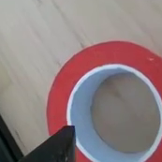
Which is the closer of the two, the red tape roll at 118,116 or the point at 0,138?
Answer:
The red tape roll at 118,116
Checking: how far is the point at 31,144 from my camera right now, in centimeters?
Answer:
16.3 centimeters
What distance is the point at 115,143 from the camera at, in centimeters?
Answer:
14.4 centimeters
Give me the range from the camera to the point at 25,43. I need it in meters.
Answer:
0.166 meters
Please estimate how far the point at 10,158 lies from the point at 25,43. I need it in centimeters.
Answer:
6.2 centimeters
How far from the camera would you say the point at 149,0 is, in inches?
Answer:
5.5 inches
